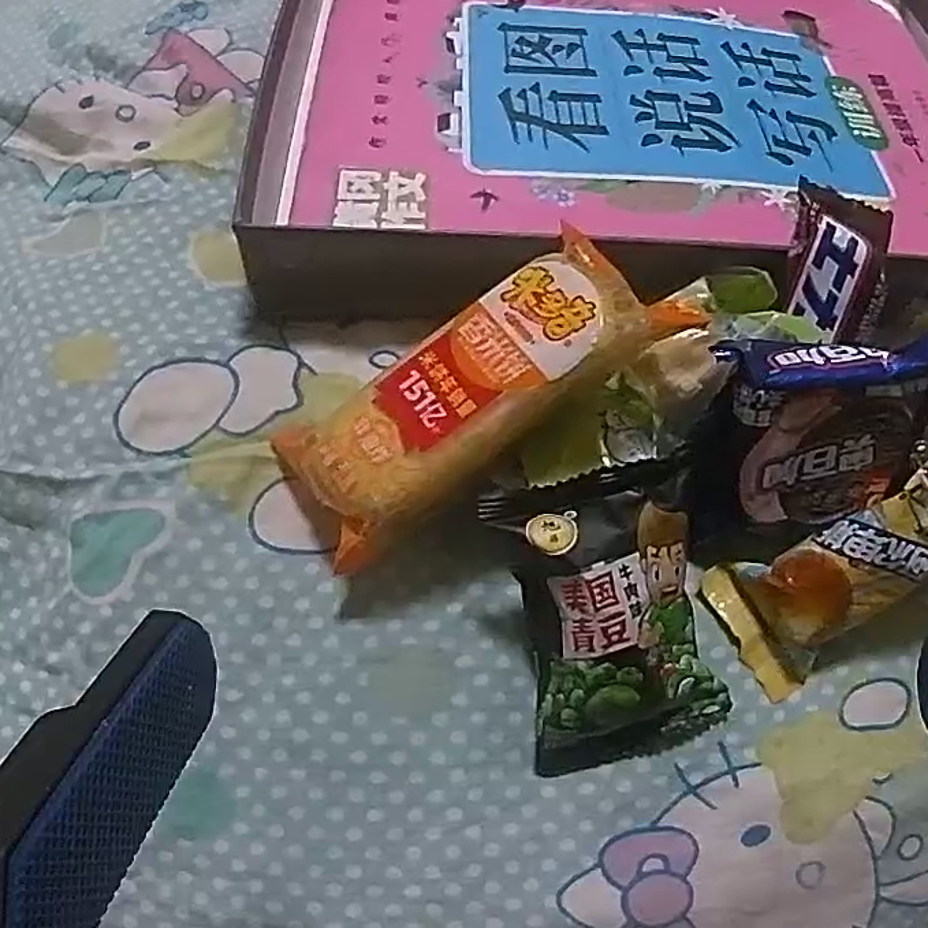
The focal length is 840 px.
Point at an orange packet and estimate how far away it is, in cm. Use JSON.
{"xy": [455, 387], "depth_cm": 19.3}
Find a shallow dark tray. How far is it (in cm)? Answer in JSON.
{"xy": [305, 86], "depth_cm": 29.5}
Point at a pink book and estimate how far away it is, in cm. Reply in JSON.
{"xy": [647, 114], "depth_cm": 31.6}
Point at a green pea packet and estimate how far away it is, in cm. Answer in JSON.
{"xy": [619, 647], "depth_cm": 18.0}
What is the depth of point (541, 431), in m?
0.21
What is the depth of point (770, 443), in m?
0.20
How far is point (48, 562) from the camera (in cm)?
18.8
